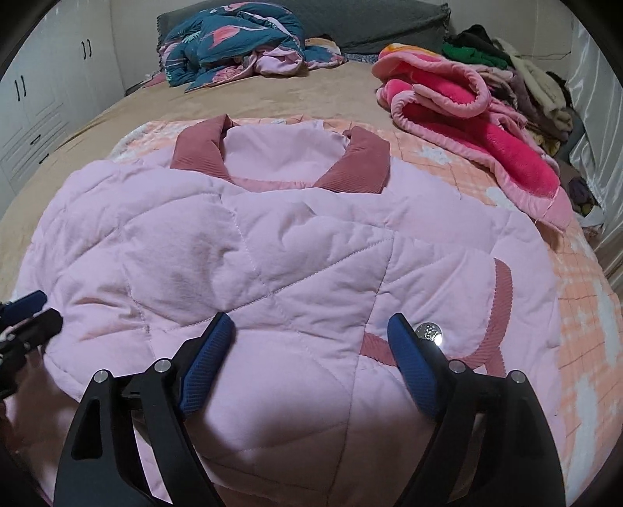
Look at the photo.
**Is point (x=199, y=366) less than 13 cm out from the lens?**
yes

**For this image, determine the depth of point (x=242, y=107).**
43.0 cm

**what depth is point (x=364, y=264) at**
11.3 cm

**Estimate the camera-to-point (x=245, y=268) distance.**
10.7 cm

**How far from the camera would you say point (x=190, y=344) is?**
7.9 cm

